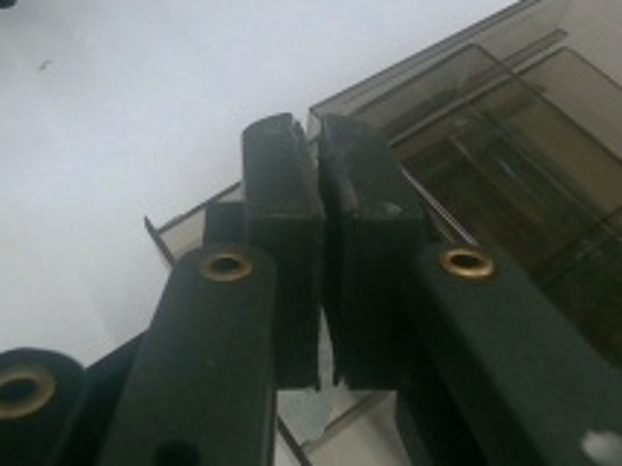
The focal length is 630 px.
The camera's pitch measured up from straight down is 29 degrees.
